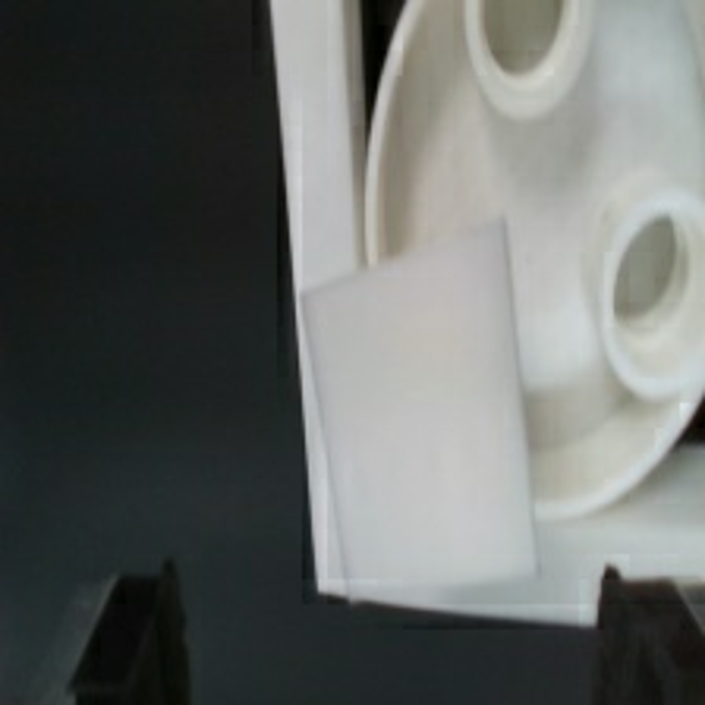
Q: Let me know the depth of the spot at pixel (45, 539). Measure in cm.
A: 23.0
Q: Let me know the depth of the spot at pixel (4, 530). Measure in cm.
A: 23.3
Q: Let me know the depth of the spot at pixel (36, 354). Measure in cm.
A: 21.1
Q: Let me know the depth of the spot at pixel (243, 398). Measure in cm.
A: 19.8
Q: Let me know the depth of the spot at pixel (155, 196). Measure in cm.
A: 18.7
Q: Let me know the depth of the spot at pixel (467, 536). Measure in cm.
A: 8.8
